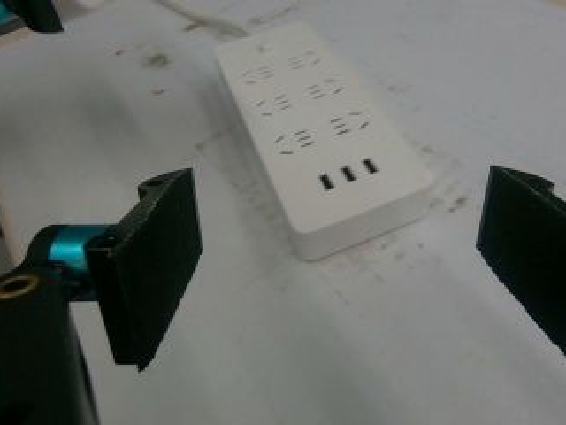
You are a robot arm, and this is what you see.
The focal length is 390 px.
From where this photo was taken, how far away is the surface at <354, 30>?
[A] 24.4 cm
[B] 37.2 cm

[B]

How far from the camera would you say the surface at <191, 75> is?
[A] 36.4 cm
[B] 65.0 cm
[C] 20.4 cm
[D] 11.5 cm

[A]

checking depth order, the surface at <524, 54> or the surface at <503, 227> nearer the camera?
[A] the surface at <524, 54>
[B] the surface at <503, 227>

[B]

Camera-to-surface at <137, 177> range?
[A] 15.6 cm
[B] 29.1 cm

[B]

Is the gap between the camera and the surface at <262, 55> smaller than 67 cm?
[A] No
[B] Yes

[B]

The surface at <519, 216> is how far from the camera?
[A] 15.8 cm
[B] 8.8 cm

[B]

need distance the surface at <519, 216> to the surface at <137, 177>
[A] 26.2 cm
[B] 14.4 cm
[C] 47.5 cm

[A]

